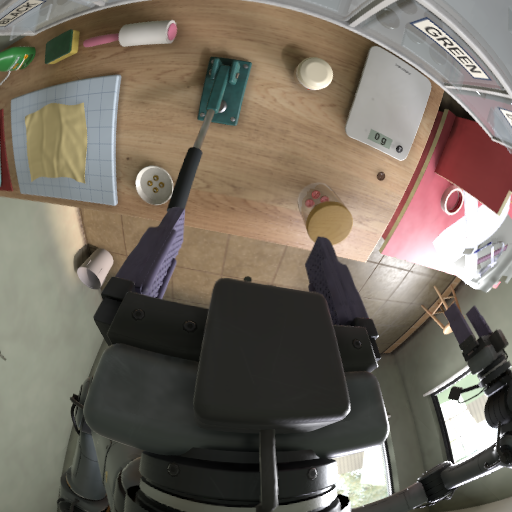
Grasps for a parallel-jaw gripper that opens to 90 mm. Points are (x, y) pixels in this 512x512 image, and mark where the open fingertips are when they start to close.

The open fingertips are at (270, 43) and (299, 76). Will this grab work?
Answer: No

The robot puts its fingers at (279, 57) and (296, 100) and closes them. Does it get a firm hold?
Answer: No

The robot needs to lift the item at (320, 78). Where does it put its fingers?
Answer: [[298, 57], [324, 92]]

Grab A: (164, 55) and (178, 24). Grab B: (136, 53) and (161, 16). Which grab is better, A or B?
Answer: B

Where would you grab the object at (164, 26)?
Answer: [[145, 49], [153, 19]]

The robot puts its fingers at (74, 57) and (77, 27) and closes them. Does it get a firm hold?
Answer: Yes

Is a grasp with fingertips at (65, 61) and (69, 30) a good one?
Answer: Yes

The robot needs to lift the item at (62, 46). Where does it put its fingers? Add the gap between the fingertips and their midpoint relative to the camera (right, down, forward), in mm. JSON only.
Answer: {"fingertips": [[71, 59], [75, 27]], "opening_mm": 88, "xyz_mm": [-415, -484, 200]}

